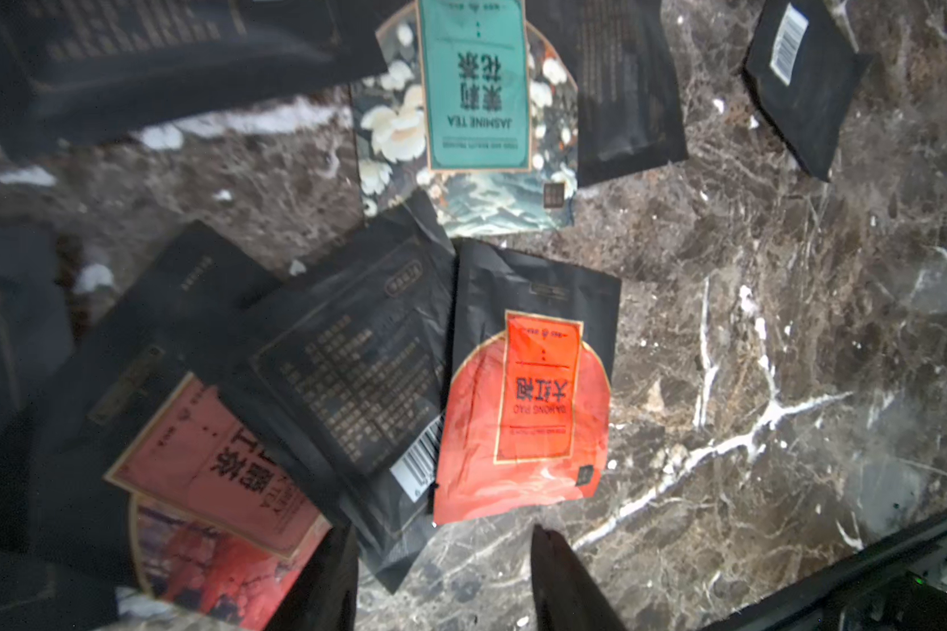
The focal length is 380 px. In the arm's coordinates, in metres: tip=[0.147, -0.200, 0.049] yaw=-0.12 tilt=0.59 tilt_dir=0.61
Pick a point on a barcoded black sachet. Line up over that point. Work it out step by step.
Barcoded black sachet: pixel (333, 386)
Going straight down, the gripper lands at: (413, 492)
Gap right in the picture ≈ -0.023 m
Gap up in the picture ≈ 0.035 m
Picture right, in the arm's axes = (cos(yaw), sin(yaw)) = (cos(-0.12), sin(-0.12)) = (0.993, -0.120)
Picture up, in the arm's axes = (-sin(yaw), cos(yaw)) = (0.120, 0.993)
Move = gap right × picture right + gap up × picture up = -0.023 × (0.993, -0.120) + 0.035 × (0.120, 0.993) = (-0.019, 0.038) m
Target = tip + move = (0.147, -0.200) + (-0.019, 0.038) = (0.128, -0.162) m
Length of the move = √((-0.019)² + 0.038²) = 0.042 m
Already lined up (within 0.02 m)? 0.042 ≥ 0.02, so no
